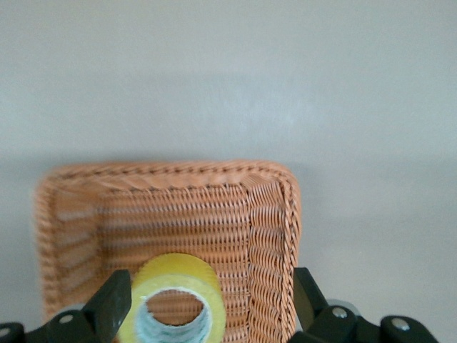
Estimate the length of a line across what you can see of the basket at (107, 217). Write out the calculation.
Real span ≈ 24.1 cm
Edge pixels: (38, 251), (297, 251)
Span in the image = 297 − 38 = 259 px
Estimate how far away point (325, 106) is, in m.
0.317
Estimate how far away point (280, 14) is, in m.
0.298
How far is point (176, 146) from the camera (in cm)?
30.4
